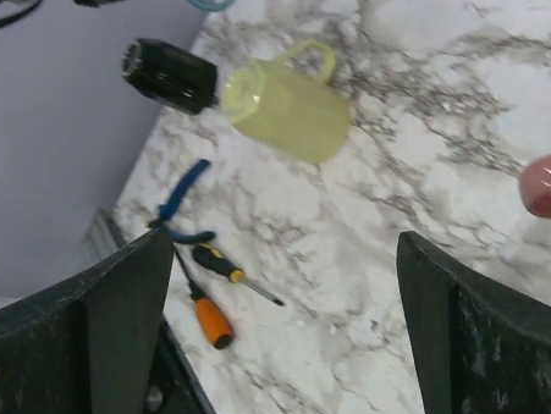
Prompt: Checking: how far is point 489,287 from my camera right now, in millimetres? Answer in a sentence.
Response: In this image, the depth of point 489,287 is roughly 94 millimetres.

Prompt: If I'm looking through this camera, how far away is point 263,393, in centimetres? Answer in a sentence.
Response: From the lens, point 263,393 is about 49.2 centimetres away.

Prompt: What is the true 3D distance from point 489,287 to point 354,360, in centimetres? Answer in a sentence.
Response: distance from point 489,287 to point 354,360 is roughly 34.7 centimetres

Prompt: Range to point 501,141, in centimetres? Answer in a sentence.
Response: The camera sees point 501,141 at a depth of 35.7 centimetres.

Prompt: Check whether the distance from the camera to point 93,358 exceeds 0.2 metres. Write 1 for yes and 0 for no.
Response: 0

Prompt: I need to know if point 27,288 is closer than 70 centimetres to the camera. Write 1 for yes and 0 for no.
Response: 0

